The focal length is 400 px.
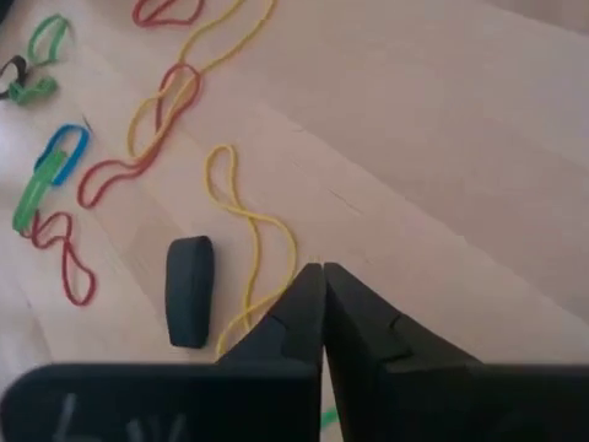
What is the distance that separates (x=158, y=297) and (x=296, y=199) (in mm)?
108

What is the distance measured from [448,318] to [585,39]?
12.4cm

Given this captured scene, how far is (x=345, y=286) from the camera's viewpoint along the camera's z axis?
0.310ft

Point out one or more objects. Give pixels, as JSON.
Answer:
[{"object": "yellow band", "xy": [252, 240]}, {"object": "flattened black band", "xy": [190, 291]}]

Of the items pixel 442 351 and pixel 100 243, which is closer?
pixel 442 351

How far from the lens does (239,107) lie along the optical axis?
24.6 centimetres

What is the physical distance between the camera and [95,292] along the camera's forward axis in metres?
0.275

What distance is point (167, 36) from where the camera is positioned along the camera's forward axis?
30.0cm

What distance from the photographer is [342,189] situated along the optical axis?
199 mm

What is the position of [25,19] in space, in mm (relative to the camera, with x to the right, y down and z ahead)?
(-306, -229, 441)

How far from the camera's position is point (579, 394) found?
1.39 inches

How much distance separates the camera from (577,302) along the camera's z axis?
144 millimetres

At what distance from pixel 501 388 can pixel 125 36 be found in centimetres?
37.4

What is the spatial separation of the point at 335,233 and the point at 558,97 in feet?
0.354

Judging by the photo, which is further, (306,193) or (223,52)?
(223,52)

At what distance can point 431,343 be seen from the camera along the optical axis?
0.221ft

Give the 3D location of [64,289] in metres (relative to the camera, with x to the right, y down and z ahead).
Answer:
(-0.173, 0.051, 0.294)

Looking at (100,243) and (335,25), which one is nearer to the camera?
(335,25)
